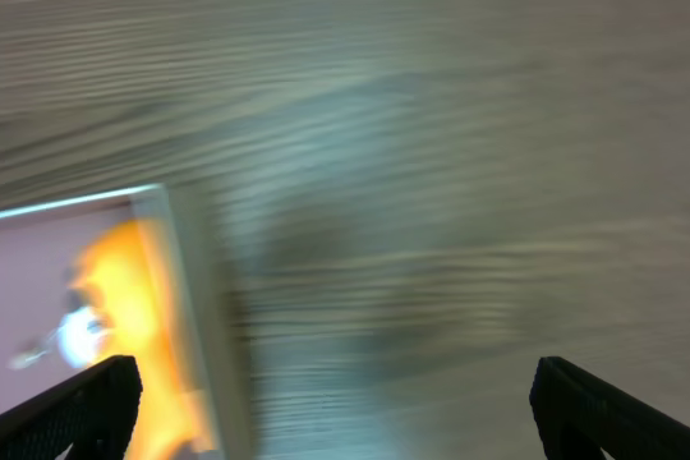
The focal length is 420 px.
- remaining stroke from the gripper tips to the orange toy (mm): 109
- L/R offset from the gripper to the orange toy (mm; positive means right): -106
